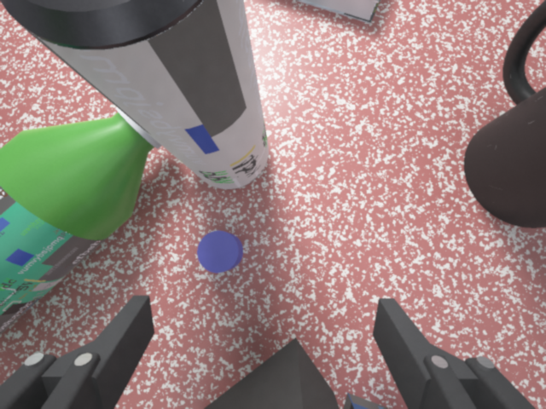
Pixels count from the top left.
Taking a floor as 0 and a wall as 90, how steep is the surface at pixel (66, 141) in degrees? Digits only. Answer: 30
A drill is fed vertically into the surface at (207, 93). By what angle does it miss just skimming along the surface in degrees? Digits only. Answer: 0
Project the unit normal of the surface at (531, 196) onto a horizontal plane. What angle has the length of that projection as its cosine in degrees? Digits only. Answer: 0
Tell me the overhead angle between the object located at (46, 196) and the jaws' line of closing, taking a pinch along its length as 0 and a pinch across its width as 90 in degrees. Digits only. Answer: 45
